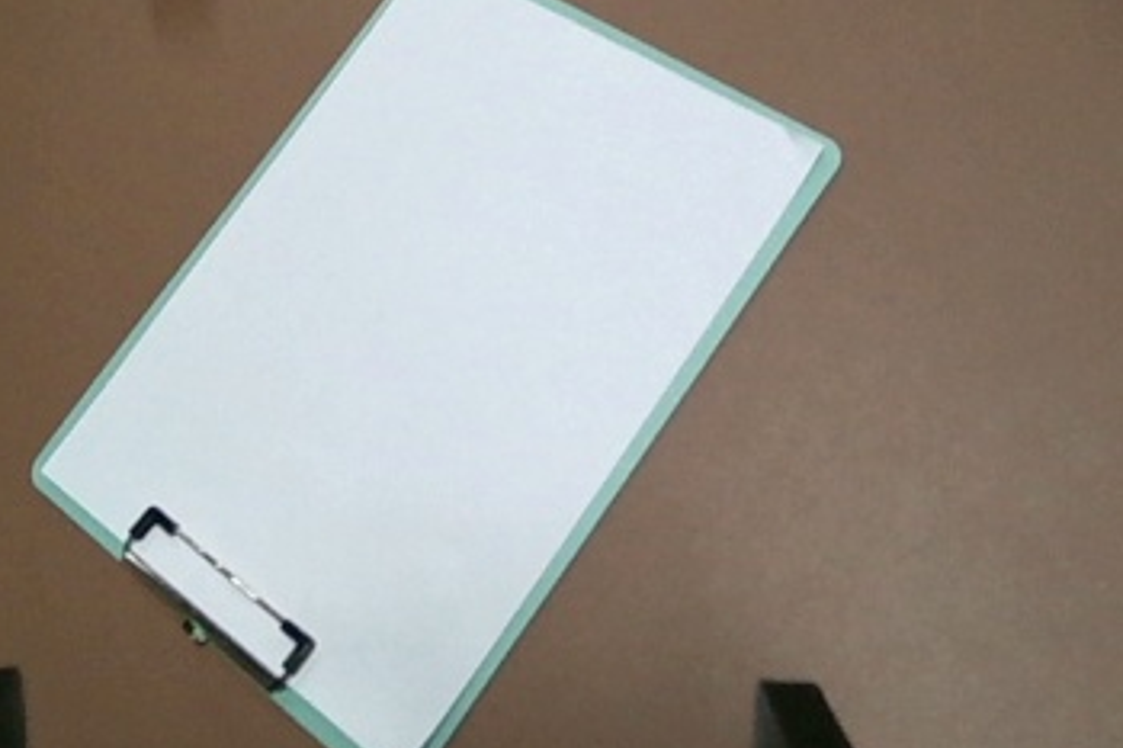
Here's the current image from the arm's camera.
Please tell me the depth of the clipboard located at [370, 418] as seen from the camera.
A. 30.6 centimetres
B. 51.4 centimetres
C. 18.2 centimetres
B

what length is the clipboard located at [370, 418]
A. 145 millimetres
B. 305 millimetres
B

